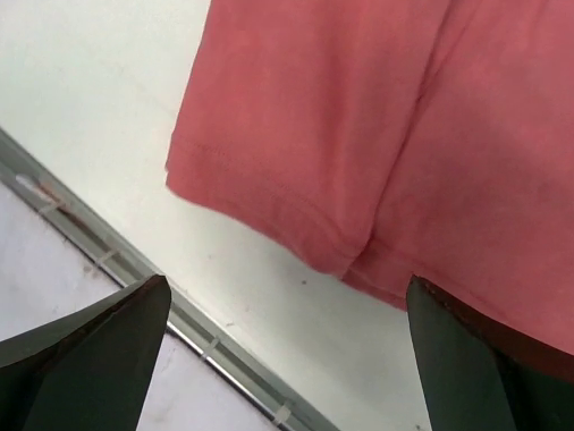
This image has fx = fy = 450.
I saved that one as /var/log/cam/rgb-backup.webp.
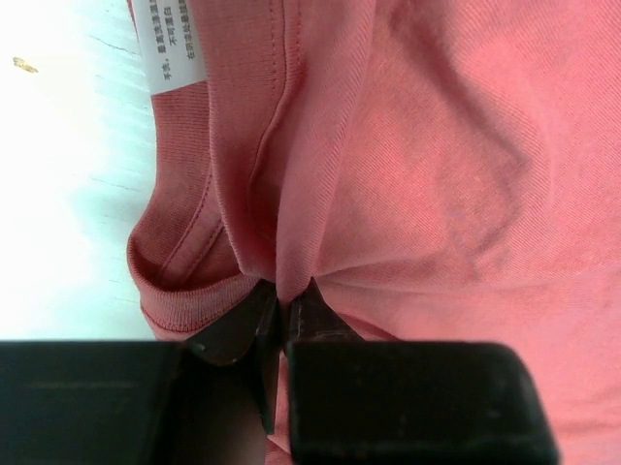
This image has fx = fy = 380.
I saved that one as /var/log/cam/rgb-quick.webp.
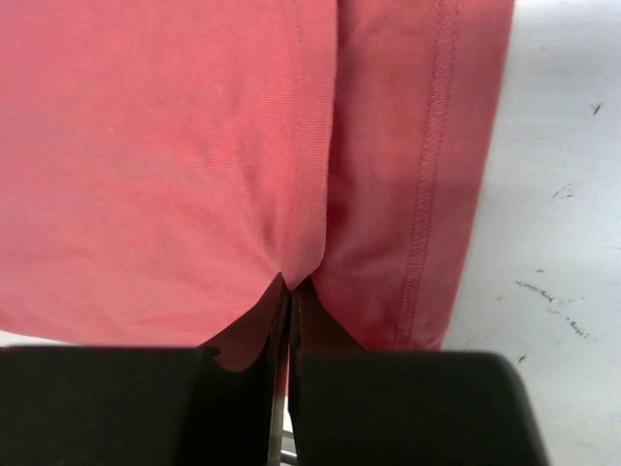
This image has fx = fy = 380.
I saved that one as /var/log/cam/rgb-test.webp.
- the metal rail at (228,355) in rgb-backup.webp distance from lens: 28.8 cm.
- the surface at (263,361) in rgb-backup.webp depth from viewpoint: 27.7 cm.
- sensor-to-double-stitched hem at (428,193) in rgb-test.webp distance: 13.2 cm.
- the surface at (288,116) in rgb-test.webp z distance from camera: 13.0 cm.
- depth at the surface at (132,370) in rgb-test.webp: 3.2 cm.
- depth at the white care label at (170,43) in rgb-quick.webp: 10.0 cm.
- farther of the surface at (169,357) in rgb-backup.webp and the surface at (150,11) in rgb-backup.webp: The surface at (169,357) in rgb-backup.webp.
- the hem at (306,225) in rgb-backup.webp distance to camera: 21.5 cm.
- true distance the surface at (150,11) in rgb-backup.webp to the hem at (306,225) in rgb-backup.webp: 13.3 cm.
